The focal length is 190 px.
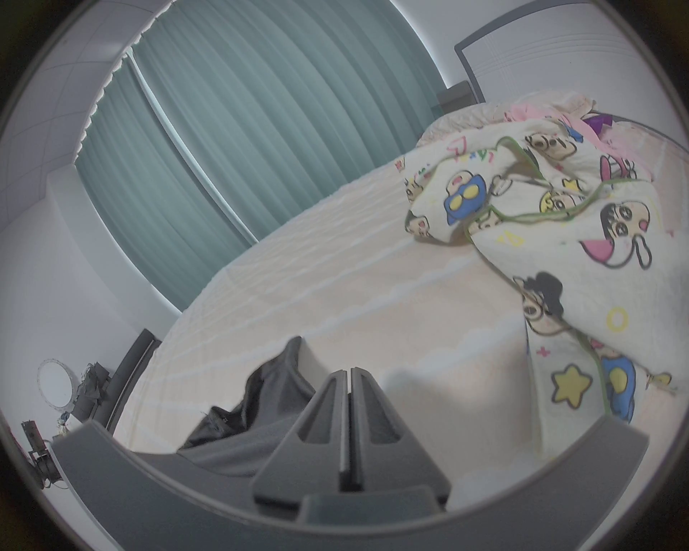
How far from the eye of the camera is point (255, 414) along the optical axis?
130 mm

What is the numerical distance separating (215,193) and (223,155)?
298 millimetres

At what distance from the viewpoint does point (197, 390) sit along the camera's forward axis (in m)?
0.225

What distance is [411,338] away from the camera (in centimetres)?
13.0

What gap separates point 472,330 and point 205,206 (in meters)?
1.772

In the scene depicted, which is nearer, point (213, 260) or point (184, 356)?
point (184, 356)

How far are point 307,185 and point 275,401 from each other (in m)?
1.347

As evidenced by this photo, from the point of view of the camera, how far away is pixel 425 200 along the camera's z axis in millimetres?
168

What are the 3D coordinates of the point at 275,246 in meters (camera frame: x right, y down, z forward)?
(-0.255, -0.106, 0.663)

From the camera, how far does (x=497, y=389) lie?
0.242 ft

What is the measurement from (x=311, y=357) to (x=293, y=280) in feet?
0.604

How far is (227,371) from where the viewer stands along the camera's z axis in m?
0.223

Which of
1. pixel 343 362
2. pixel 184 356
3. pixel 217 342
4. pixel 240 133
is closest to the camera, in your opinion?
pixel 343 362

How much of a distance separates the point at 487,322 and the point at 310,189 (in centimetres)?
135.8

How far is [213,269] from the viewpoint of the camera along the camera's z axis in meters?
1.583

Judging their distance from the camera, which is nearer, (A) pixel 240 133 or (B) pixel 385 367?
(B) pixel 385 367

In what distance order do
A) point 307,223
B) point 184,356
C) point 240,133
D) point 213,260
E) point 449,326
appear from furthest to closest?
point 213,260 → point 240,133 → point 307,223 → point 184,356 → point 449,326

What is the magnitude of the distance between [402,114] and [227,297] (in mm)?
1472

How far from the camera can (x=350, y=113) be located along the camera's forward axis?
3.212ft

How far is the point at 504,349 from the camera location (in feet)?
0.283

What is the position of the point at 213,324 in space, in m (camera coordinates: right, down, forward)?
(-0.334, 0.126, 0.409)

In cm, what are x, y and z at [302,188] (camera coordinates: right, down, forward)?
(-29.5, -61.9, 124.3)

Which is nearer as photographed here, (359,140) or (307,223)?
(307,223)
